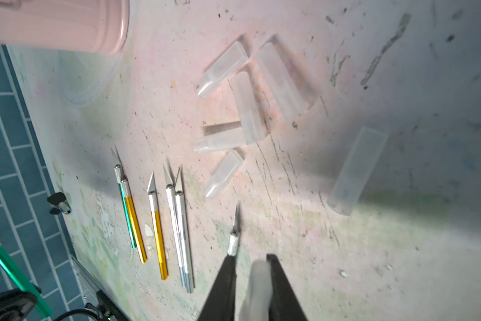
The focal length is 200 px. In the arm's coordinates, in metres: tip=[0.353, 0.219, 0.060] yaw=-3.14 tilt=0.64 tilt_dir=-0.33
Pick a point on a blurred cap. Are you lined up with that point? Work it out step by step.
Blurred cap: at (258, 288)
Going straight down, the gripper lands at: (288, 215)
Error right in the picture ≈ 0.014 m (as if seen from straight overhead; perspective puts the point's pixel left of the landing spot)
Error up in the picture ≈ 0.008 m (as if seen from straight overhead; perspective puts the point's pixel below the landing spot)
Picture right, in the arm's axes = (cos(yaw), sin(yaw)) = (cos(-3.14), sin(-3.14)) = (-1.000, -0.002)
Picture up, in the arm's axes = (-sin(yaw), cos(yaw)) = (0.002, -1.000)
Move = error right × picture right + error up × picture up = 0.014 × (-1.000, -0.002) + 0.008 × (0.002, -1.000) = (-0.014, -0.008) m
New position = tip + move = (0.353, 0.219) + (-0.014, -0.008) = (0.339, 0.211) m
Length of the move = √((-0.014)² + (-0.008)²) = 0.016 m
Lined up (within 0.02 m)? 0.016 < 0.02, so yes
